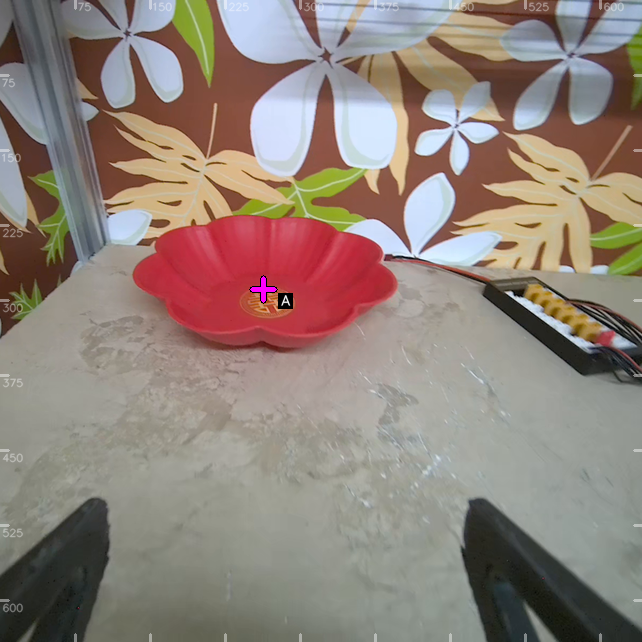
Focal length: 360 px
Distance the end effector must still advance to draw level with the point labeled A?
329 mm
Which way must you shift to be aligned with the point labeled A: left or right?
Left
